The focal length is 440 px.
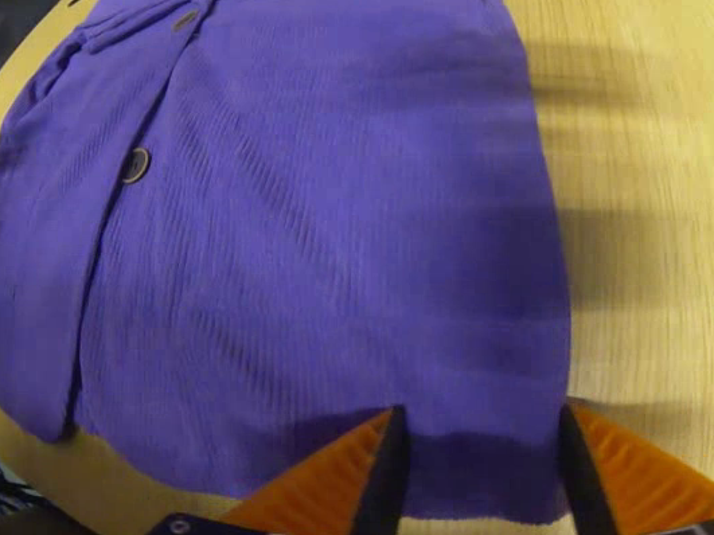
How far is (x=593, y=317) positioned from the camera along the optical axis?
0.433 feet

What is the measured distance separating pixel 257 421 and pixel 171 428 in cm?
4.4

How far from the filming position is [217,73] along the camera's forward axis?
20.4cm

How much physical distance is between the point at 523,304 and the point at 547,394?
0.04 metres

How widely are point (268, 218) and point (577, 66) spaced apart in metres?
0.16

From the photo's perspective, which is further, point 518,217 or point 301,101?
point 301,101

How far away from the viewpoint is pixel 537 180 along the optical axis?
5.83 inches

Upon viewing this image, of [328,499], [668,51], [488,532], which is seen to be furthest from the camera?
[668,51]

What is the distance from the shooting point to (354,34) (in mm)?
191

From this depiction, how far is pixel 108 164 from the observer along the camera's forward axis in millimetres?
199

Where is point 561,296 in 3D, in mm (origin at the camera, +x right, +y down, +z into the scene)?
(70, 12, 136)

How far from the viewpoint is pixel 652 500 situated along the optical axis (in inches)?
2.80

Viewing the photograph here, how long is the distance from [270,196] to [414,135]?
2.50 inches

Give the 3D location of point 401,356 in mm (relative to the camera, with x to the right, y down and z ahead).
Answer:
(14, 35, 145)

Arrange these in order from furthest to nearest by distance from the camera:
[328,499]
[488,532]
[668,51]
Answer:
1. [668,51]
2. [488,532]
3. [328,499]

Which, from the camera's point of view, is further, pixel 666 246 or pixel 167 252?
pixel 167 252

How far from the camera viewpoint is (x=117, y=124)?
0.21 metres

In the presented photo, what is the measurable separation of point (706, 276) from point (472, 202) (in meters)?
0.10

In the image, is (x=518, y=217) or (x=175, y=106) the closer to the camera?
(x=518, y=217)

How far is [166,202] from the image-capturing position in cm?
18.2

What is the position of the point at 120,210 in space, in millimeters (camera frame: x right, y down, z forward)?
(-120, -30, 189)

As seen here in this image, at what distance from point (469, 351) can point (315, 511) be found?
79mm

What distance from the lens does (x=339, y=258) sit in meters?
0.16
